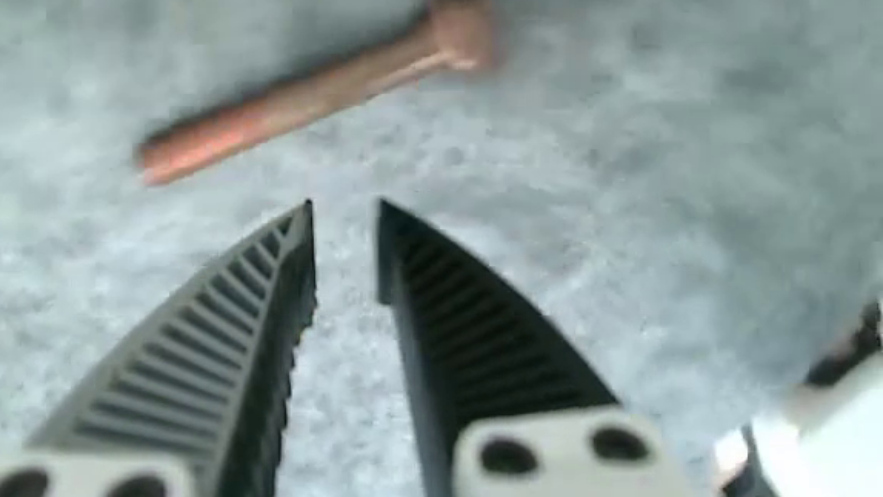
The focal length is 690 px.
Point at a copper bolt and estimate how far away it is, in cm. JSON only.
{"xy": [316, 90], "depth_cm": 13.8}
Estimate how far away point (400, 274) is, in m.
0.109
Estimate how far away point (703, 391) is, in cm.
22.9
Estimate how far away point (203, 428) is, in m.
0.080
